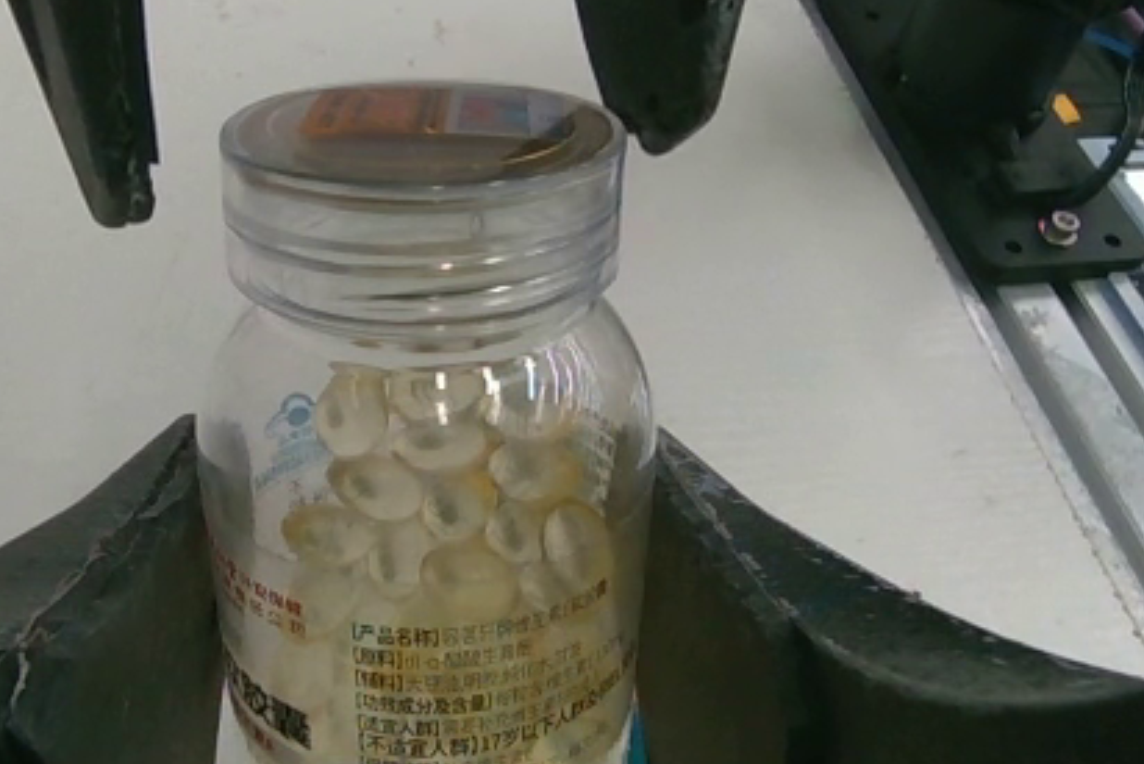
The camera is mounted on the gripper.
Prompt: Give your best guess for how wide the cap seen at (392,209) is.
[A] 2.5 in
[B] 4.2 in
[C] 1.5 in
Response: [C]

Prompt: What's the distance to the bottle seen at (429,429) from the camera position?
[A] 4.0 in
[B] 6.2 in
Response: [A]

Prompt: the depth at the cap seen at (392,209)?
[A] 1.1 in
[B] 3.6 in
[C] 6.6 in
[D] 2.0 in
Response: [B]

